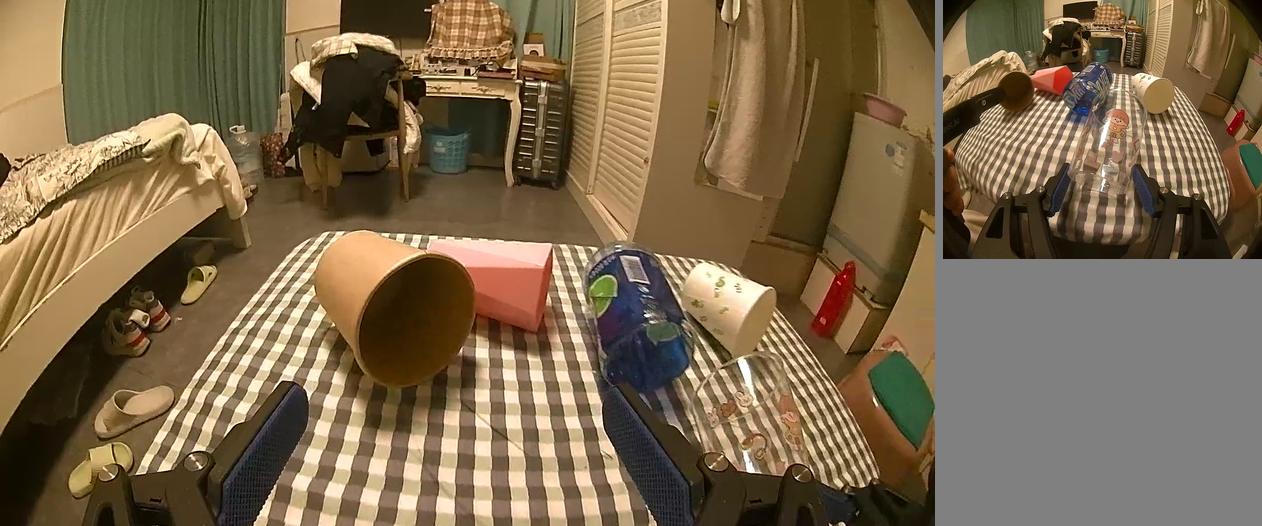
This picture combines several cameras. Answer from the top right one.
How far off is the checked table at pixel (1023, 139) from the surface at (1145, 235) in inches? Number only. 8.2
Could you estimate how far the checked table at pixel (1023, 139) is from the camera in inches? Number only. 6.5
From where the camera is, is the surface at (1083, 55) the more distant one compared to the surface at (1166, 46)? Yes.
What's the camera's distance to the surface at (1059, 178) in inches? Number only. 3.4
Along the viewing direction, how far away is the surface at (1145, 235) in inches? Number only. 3.4
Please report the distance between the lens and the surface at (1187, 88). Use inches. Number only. 40.0
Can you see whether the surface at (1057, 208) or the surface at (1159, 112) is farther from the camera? surface at (1159, 112)
